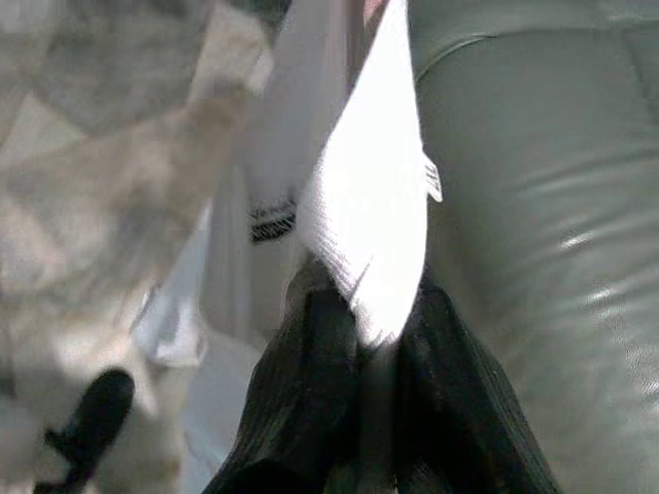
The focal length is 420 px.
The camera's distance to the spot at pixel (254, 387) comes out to 6.2 centimeters.
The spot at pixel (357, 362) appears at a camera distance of 6.5 centimeters.
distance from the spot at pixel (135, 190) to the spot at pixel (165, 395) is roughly 35.0 centimeters
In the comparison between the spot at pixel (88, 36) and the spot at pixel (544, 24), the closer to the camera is the spot at pixel (544, 24).
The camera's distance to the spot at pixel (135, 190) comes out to 72.6 centimeters.
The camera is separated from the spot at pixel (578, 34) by 42.4 centimeters.
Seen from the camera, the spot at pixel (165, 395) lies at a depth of 62.1 centimeters.
